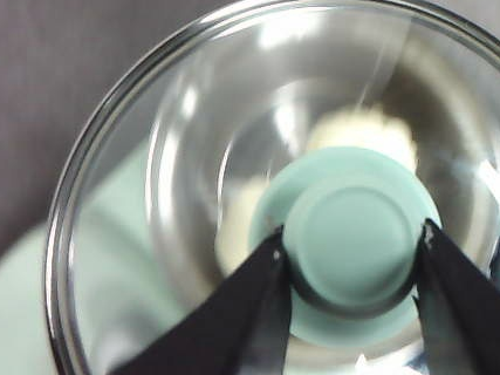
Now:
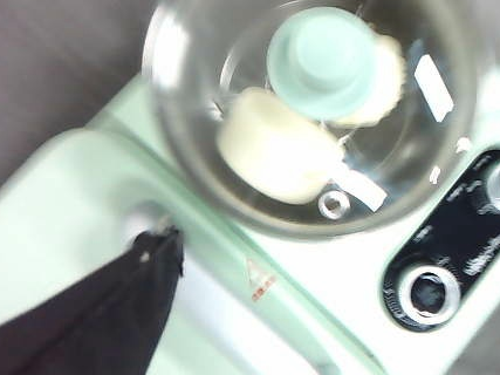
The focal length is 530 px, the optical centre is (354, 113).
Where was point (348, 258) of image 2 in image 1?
hidden
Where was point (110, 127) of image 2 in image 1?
[91, 212]
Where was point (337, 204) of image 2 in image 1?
hidden
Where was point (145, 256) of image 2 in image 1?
on the gripper
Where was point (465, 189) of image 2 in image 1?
hidden
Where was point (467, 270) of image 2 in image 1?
hidden
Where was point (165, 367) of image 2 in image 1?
out of view
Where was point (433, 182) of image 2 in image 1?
hidden
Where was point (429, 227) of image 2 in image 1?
hidden
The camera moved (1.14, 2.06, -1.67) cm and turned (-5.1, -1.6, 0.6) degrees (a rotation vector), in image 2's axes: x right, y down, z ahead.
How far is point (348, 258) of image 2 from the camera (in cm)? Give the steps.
In image 1: hidden, so can't triangulate
Estimated depth ≈ 32.1 cm
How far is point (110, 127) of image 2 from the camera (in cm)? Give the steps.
In image 1: (91, 212)
Lens distortion: small
With the camera's turn undone = (91, 212) rotated by (5.1, 1.6, -0.6) degrees = (113, 165)
Disparity in y = 165 - 127 = 38 px
Pixels from centre = 165 - 113 = 52 px
Depth = (focal length * move down - pixels from centre * move ahead) / disparity = (530 * 2.06 - 52 * (-1.67)) / 38 = (1091.8 - (-86.84)) / 38 = 1178.64 / 38 = 31.0 cm
